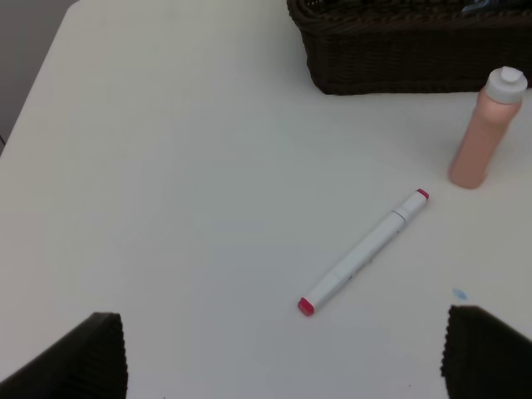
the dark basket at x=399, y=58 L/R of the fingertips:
Right
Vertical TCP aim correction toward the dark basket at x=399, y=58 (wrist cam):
Up
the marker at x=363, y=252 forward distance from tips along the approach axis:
0.235 m
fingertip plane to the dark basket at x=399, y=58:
0.369 m
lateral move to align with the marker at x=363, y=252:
0.069 m right
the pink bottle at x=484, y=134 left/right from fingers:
0.157 m right
